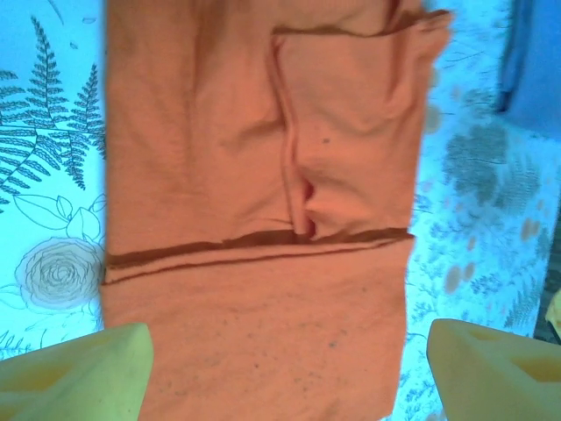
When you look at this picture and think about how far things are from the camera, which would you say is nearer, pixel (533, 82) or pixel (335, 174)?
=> pixel (335, 174)
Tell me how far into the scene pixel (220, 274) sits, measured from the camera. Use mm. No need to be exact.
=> 215
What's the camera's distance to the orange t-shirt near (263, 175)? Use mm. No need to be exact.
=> 233
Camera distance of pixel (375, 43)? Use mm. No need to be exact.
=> 266
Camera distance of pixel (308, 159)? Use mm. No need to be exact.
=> 247
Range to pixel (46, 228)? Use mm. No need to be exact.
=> 167
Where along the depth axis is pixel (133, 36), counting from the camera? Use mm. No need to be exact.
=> 174
